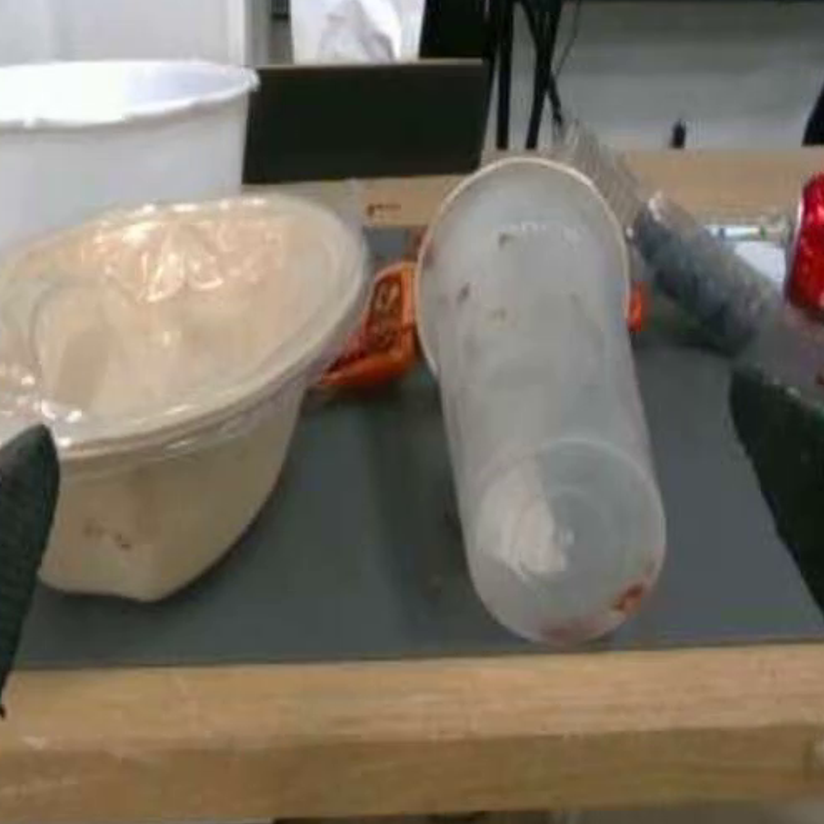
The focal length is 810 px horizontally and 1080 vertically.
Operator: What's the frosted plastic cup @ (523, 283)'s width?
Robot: 5.9 cm.
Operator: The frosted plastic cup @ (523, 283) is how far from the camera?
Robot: 27.5 cm.
